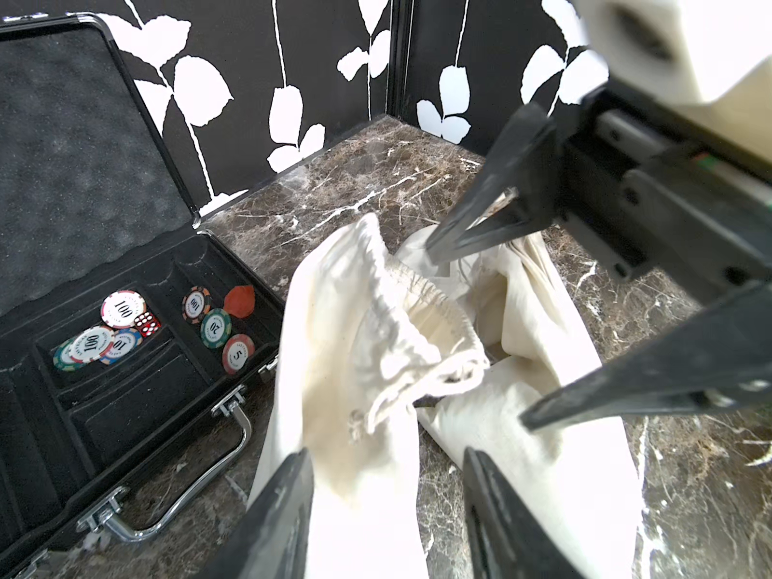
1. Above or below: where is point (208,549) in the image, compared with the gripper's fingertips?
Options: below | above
below
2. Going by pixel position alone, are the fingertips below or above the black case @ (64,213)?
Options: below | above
below
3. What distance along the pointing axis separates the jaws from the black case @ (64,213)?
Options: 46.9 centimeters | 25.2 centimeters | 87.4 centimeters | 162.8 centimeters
25.2 centimeters
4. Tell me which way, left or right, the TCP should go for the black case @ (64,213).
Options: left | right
left
